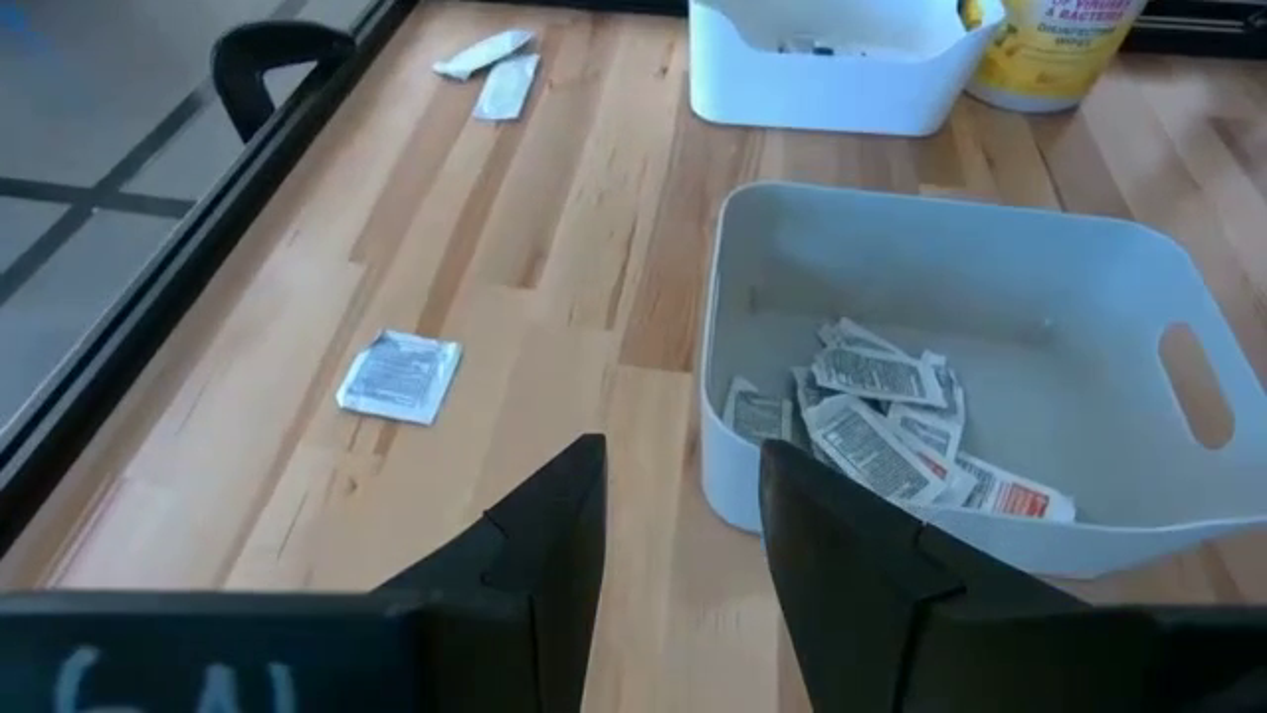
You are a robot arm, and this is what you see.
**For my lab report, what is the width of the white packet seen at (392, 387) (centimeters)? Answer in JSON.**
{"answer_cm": 5.2}

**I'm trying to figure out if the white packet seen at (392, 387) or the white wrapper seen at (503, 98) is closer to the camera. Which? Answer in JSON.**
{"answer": "white packet"}

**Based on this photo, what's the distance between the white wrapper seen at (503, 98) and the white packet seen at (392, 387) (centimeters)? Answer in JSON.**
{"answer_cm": 26.1}

